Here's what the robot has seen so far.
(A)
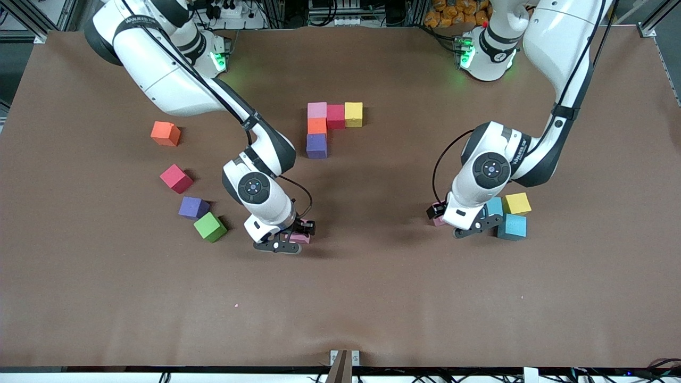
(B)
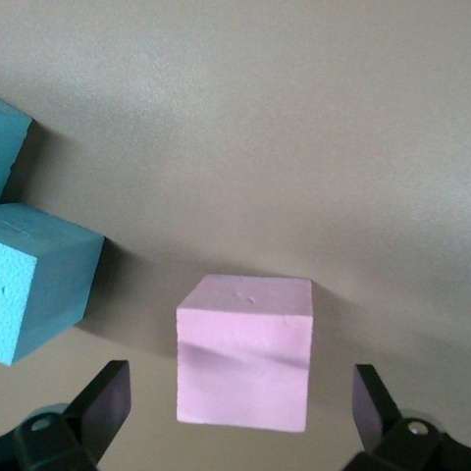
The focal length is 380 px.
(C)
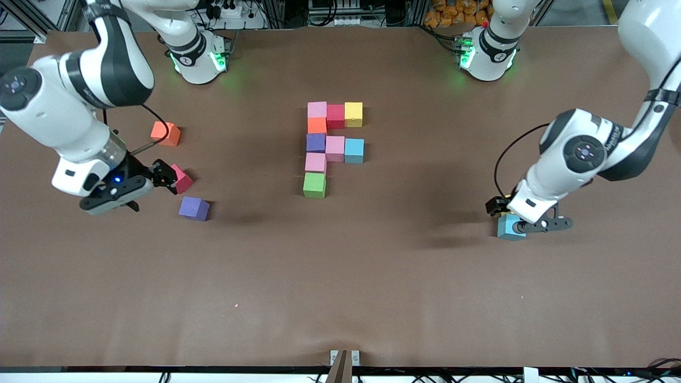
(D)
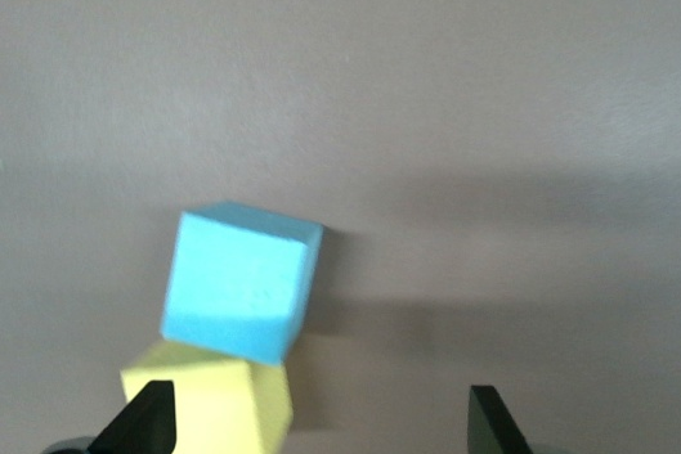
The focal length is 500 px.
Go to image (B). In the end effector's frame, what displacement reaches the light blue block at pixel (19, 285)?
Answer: Left by 10.5 cm, then up by 4.0 cm, then forward by 1.6 cm
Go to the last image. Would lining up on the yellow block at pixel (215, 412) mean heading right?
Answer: No
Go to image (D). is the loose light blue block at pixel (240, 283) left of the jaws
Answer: Yes
